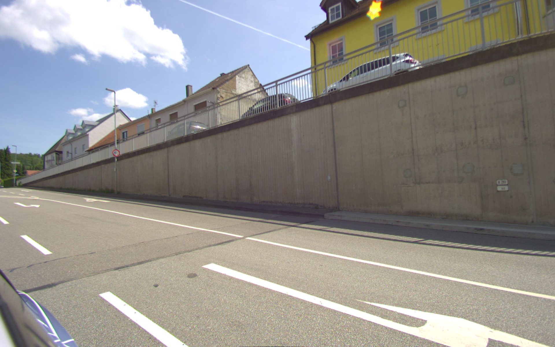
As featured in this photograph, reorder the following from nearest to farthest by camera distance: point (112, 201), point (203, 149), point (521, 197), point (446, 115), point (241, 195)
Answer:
point (521, 197)
point (446, 115)
point (241, 195)
point (203, 149)
point (112, 201)

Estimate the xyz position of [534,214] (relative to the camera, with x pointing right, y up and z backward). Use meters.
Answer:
(6.40, -0.99, -7.06)

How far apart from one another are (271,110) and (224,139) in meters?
3.42

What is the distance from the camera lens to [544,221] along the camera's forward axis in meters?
6.96

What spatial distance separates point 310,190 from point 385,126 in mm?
3577

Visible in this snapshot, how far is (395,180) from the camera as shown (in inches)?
360

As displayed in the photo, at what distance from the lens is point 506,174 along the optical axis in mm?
7409

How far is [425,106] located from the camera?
8.63 m

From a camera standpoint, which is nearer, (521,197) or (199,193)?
(521,197)

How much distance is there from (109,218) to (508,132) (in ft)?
41.7

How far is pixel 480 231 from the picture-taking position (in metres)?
6.82

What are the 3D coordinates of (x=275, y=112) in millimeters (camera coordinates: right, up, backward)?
(86, 2470, -12317)

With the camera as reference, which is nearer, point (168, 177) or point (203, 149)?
point (203, 149)

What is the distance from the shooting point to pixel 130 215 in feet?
37.0

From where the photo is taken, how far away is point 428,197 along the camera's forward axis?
28.0 feet

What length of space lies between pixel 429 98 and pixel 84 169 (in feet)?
103

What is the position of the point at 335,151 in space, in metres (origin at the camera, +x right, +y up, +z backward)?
(2.27, 0.75, -10.50)

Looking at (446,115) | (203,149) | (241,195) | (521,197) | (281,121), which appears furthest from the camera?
(203,149)

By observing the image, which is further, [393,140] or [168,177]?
[168,177]

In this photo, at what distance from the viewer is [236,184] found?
14.0 meters

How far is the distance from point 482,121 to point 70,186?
1490 inches

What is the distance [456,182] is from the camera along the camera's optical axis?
8090mm

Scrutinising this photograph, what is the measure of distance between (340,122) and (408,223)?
4.17 m
